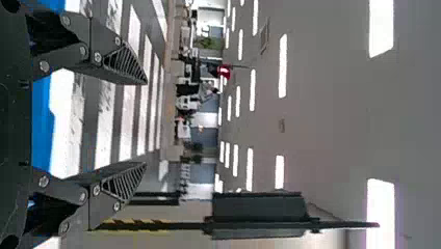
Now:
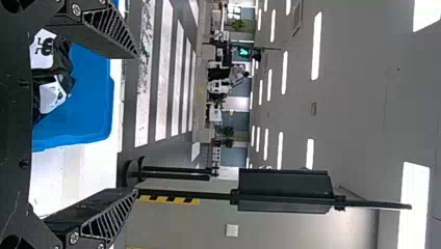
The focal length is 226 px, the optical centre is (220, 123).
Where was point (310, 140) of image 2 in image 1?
[279, 157]
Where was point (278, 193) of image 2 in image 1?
[253, 219]
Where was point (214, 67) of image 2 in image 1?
[183, 83]
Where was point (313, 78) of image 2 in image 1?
[280, 96]
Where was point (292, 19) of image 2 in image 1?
[259, 39]
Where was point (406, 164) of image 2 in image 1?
[370, 181]
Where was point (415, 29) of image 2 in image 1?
[371, 55]
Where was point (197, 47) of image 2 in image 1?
[165, 62]
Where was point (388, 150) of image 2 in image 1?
[354, 168]
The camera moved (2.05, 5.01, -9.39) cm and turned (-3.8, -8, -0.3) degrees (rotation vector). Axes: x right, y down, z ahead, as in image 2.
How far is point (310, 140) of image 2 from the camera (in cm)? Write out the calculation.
Match in image 1: (279, 157)
Lens distortion: small
With the camera's turn undone = (279, 157) rotated by (3.8, 8, 0.3) degrees = (313, 143)
Shift in x = 313 − 310 = 3 px, too small to triangulate
Estimated depth ≈ 423.8 cm
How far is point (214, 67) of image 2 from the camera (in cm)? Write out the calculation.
Match in image 1: (183, 83)
Lens distortion: small
With the camera's turn undone = (183, 83) rotated by (3.8, 8, 0.3) degrees = (215, 68)
Shift in x = 215 − 214 = 1 px, too small to triangulate
Estimated depth ≈ 843.7 cm
